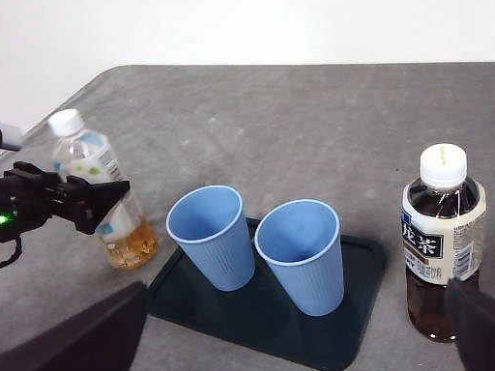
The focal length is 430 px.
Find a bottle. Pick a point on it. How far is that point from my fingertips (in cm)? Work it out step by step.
Where the fingertips would meet: at (300, 293), depth ≈ 12.3 cm
Bottle: at (445, 202), depth ≈ 30.6 cm
Ahead = object depth - fingertip depth = 30.6 - 12.3 = 18.3 cm
Right of the fingertips ≈ 10.3 cm
Down from the fingertips ≈ -2.0 cm
Distance = sqrt(ahead^2 + right^2 + down^2) = sqrt(18.3^2 + 10.3^2 + (-2.0)^2) = 21.1 cm
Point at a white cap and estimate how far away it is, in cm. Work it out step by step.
Pixel: (442, 160)
Opposite edges: (421, 166), (466, 166)
Size in pixels = 466 - 421 = 45 px
True size ≈ 3.0 cm
Distance from the camera = focal length * true size / size in pixels = 430 * 3.0 / 45 = 28.7 cm
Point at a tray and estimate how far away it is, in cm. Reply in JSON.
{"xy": [255, 316], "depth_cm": 47.8}
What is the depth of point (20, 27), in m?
1.067
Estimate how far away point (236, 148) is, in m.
0.719
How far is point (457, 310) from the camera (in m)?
0.113
